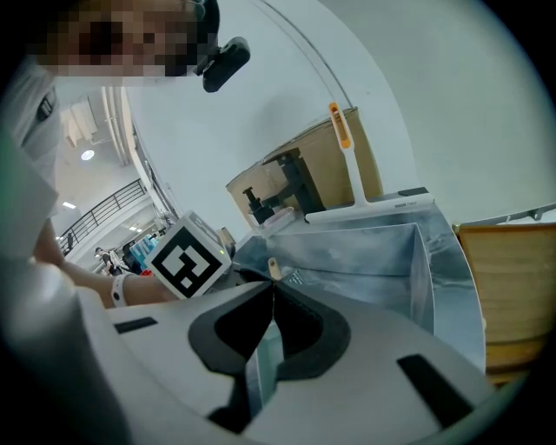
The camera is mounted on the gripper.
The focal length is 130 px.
point <155, 218> or point <379, 194> nearer camera - point <379, 194>
point <202, 136> depth - 56.9 cm
depth margin point <247, 216> over point <348, 122> - 46.9 cm
farther item, point <187, 116> vs point <284, 114> - point <187, 116>
